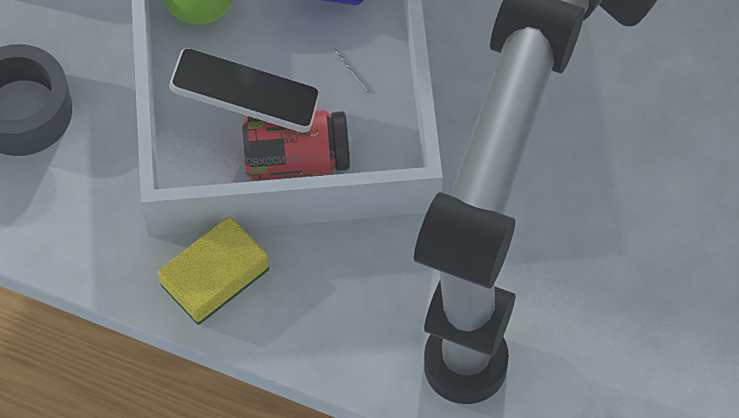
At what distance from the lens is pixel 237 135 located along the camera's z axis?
7.440 feet

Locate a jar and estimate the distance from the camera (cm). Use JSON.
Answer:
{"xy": [296, 148], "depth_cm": 219.1}

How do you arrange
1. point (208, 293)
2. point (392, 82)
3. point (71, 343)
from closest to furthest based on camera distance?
point (208, 293)
point (392, 82)
point (71, 343)

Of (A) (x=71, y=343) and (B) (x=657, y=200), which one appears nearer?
(B) (x=657, y=200)

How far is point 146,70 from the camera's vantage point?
2.220 m

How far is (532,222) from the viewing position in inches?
87.47

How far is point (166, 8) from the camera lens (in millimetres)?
2340

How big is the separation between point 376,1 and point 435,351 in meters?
0.430

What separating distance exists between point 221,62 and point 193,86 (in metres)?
0.056

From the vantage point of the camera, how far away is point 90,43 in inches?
91.51

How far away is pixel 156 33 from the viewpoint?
7.630 feet

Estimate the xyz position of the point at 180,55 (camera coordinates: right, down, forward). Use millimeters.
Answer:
(-192, -157, 2214)

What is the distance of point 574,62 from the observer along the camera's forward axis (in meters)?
2.309

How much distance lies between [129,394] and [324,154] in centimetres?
102.4

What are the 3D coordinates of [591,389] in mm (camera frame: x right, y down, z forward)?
(218, 178, 2137)

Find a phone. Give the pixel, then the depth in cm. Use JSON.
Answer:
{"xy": [245, 90], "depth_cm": 220.0}

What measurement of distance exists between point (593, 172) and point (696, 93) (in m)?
0.148

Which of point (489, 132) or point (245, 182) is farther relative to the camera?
point (245, 182)

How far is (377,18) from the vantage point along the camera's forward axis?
7.652ft
